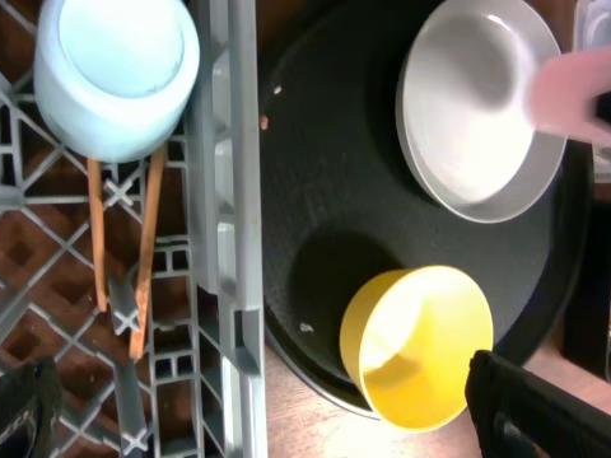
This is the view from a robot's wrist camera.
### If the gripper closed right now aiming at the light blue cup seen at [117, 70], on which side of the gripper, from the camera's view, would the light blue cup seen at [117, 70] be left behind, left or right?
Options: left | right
left

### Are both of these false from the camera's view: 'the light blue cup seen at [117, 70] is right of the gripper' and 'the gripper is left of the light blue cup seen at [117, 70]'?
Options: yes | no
yes

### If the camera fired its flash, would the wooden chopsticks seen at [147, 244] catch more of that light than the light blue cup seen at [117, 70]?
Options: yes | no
no

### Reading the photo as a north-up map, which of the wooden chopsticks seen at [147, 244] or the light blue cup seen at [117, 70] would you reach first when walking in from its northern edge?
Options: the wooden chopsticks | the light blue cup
the light blue cup

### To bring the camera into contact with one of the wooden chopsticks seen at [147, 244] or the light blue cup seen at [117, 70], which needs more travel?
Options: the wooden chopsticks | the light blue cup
the wooden chopsticks

